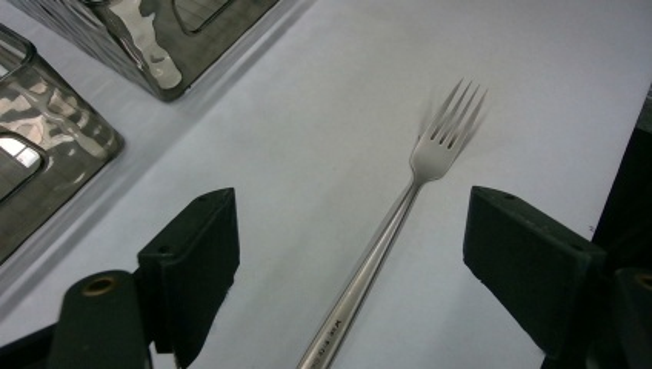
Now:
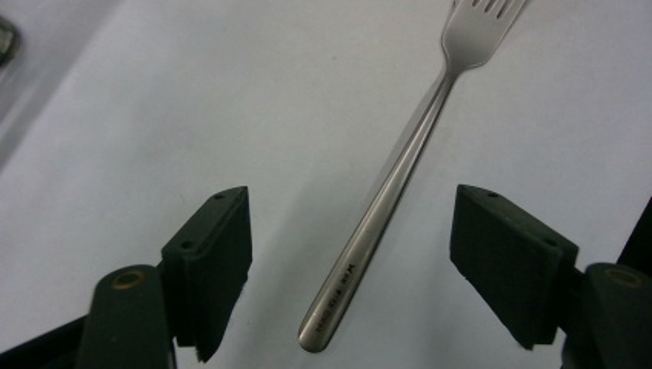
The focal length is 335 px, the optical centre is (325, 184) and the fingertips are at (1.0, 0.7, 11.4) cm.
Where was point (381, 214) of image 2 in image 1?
[364, 281]
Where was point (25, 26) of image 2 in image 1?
[129, 138]
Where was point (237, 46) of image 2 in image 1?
[267, 157]
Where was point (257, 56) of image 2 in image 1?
[280, 164]
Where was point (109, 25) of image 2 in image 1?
[184, 139]
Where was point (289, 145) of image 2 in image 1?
[298, 226]
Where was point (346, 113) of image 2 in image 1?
[341, 206]
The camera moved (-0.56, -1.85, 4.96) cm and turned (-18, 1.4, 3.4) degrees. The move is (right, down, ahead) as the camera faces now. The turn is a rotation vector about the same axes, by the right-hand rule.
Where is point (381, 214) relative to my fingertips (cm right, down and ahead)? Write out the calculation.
Same point in image 1: (364, 281)
Lens distortion: small
Without the rotation = (364, 281) rotated by (18, -1.4, -3.4) degrees = (357, 171)
Shift in y = 171 - 214 = -43 px
Pixels from centre = 171 - 184 = -13 px
Depth = (focal length × move down - pixels from centre × move ahead) / shift = (335 × (-1.85) - (-13) × 4.96) / (-43) = (-619.75 - (-64.48)) / (-43) = -555.27 / (-43) = 12.9 cm
Right of the camera = (x - centre x) × depth / focal length = (381 - 325) × 12.9 / 335 = 2.2 cm
Down from the camera = (y - centre y) × depth / focal length = (214 - 184) × 12.9 / 335 = 1.2 cm
From the fingertips = (right, down, depth) - fingertips = (2.2, 1.2, 12.9) - (1.0, 0.7, 11.4) = (1.2, 0.5, 1.5) cm
Between the fingers? maybe
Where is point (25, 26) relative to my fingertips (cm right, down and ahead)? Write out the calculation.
Same point in image 1: (129, 138)
Lens distortion: small
Without the rotation = (129, 138) rotated by (18, -1.4, -3.4) degrees = (92, 34)
Shift in x = 92 - 25 = 67 px
Pixels from centre = 92 - 325 = -233 px
Depth = (focal length × move right - pixels from centre × move ahead) / shift = (335 × (-0.56) - (-233) × 4.96) / 67 = (-187.6 - (-1155.68)) / 67 = 968.08 / 67 = 14.4 cm
Right of the camera = (x - centre x) × depth / focal length = (25 - 325) × 14.4 / 335 = -12.9 cm
Down from the camera = (y - centre y) × depth / focal length = (26 - 184) × 14.4 / 335 = -6.8 cm
From the fingertips = (right, down, depth) - fingertips = (-12.9, -6.8, 14.4) - (1.0, 0.7, 11.4) = (-13.9, -7.5, 3.0) cm
Between the fingers? no
